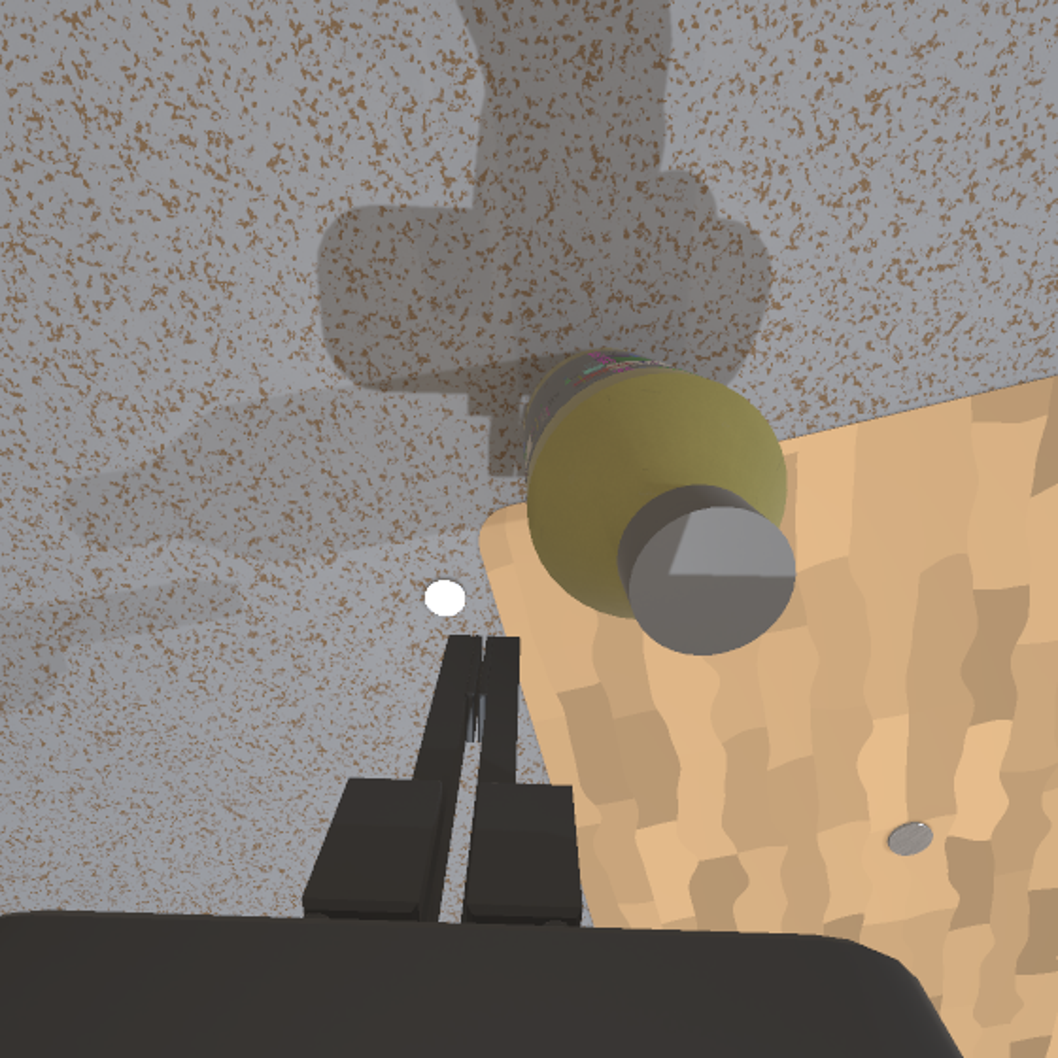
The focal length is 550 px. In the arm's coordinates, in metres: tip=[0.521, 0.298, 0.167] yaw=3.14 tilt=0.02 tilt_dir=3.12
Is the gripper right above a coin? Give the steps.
Coin: at (444, 597)
Spot straight below the gripper: (495, 546)
Gap right in the picture ≈ -0.023 m
Gap up in the picture ≈ -0.027 m
Picture right, in the arm's axes = (cos(yaw), sin(yaw)) = (cos(3.14), sin(3.14)) = (-1.000, 0.002)
Picture up, in the arm's axes = (-sin(yaw), cos(yaw)) = (-0.002, -1.000)
Move = gap right × picture right + gap up × picture up = -0.023 × (-1.000, 0.002) + (-0.027) × (-0.002, -1.000) = (0.023, 0.027) m
Goal = tip + move = (0.521, 0.298) + (0.023, 0.027) = (0.544, 0.325) m
Distance to move = √(0.023² + 0.027²) = 0.035 m
Lined up (within 0.02 m)? 0.035 ≥ 0.02, so no
